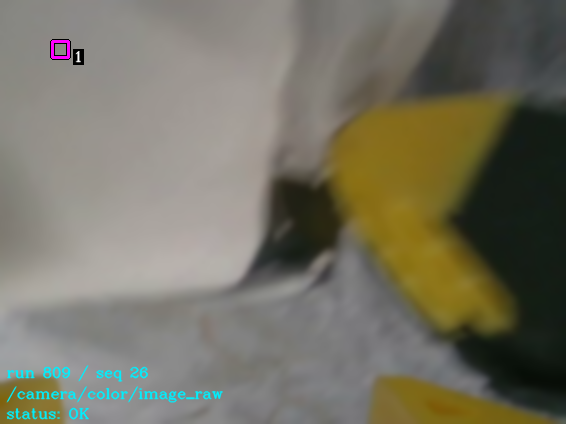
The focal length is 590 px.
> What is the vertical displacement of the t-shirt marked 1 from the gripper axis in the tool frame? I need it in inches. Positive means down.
-1.6
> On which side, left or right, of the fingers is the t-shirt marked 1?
left
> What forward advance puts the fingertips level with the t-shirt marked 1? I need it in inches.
2.8
